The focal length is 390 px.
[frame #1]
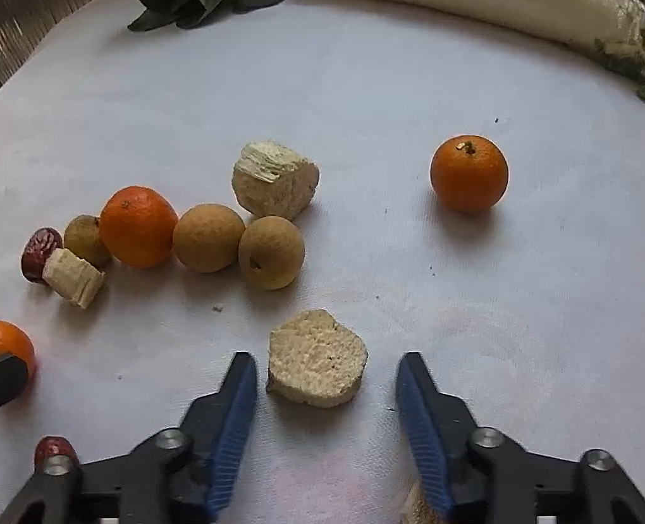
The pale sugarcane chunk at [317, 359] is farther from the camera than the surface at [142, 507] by 2.3 inches.
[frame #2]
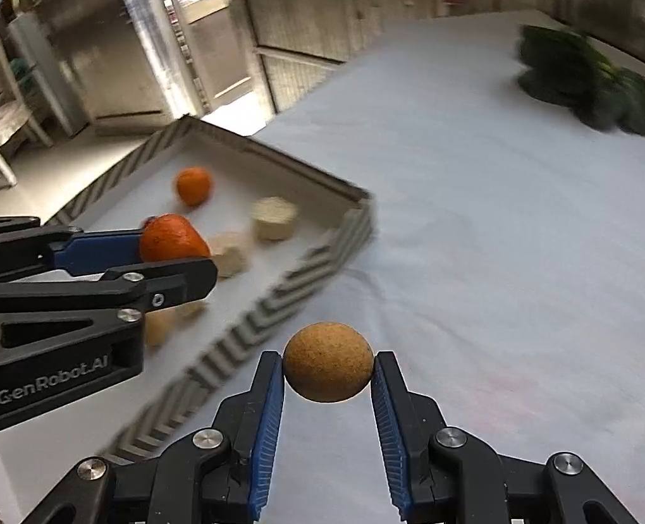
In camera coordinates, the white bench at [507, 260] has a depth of 9.1 inches.
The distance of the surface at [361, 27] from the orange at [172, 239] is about 31.2 inches.
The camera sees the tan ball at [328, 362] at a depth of 4.4 inches.
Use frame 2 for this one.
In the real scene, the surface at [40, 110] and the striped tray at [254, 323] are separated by 125.3 inches, point to point.
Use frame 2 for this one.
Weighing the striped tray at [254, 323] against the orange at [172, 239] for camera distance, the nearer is the orange.
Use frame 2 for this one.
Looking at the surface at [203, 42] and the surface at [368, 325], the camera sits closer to the surface at [368, 325].
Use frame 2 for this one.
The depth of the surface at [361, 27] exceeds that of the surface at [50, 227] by 23.8 inches.
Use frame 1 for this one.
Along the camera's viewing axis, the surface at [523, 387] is 4.7 inches out.
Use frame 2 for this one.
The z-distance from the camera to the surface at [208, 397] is 8.1 inches.
